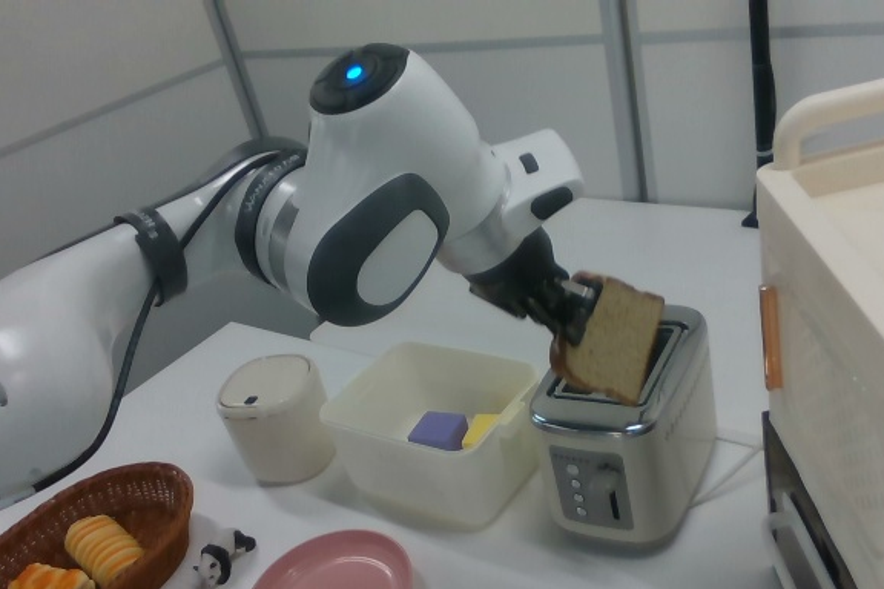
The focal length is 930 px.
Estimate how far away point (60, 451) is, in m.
0.504
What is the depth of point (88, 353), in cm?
51.5
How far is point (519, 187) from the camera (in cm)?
67.8
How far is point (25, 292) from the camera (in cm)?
52.1
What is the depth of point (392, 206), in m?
0.596
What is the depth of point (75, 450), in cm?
51.4
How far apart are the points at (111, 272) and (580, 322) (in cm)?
38.3
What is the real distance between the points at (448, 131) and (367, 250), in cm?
9.7
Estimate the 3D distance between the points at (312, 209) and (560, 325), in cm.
29.9
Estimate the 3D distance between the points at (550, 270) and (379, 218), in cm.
20.0
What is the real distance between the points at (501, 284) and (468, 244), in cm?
6.5
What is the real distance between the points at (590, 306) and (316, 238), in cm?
26.2
